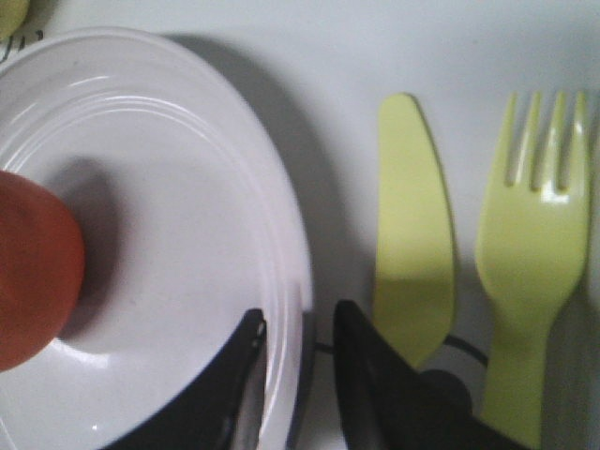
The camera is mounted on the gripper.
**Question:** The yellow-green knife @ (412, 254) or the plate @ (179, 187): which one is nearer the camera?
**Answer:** yellow-green knife

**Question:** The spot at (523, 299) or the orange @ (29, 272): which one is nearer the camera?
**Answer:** spot at (523, 299)

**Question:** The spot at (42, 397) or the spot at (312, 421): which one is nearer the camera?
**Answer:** spot at (312, 421)

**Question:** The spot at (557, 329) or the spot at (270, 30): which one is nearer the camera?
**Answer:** spot at (557, 329)

